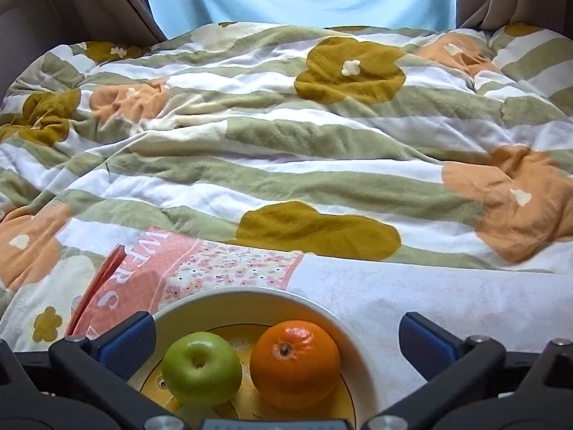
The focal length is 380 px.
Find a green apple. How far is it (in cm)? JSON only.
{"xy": [199, 366], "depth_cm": 22.6}
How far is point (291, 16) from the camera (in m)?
1.263
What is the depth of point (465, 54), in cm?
84.6
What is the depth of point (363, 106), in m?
0.738
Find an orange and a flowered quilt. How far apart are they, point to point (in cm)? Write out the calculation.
Orange: pixel (295, 359), depth ≈ 22.0 cm
Flowered quilt: pixel (468, 149), depth ≈ 62.6 cm
Offset across the image ≈ 40.9 cm
Depth offset = 62.6 - 22.0 = 40.6 cm
Distance = sqrt(offset across the image^2 + depth offset^2) = sqrt(40.9^2 + 40.6^2) = 57.6 cm
